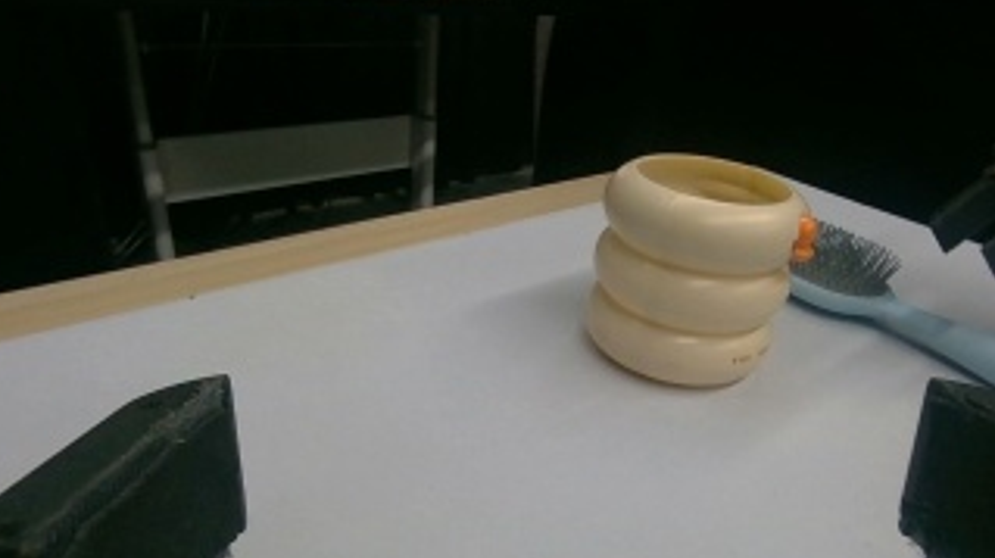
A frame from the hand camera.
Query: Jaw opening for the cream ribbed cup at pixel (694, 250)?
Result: Around 10 cm across.
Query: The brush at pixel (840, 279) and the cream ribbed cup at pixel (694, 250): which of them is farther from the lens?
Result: Probably the brush.
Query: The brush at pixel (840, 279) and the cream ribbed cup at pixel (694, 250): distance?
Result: It's about 19 cm.
